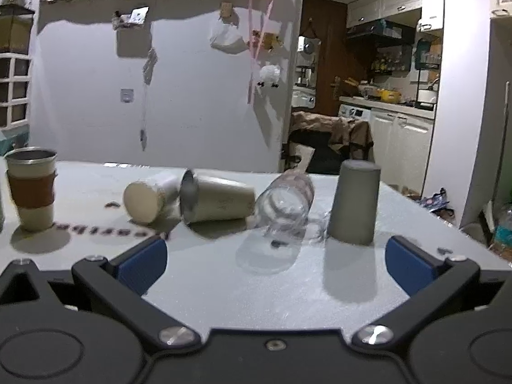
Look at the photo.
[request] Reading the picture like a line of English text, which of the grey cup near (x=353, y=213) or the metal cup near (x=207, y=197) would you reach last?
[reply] The grey cup.
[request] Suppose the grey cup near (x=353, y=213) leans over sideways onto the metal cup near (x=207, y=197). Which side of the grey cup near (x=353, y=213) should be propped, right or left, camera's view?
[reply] Left.
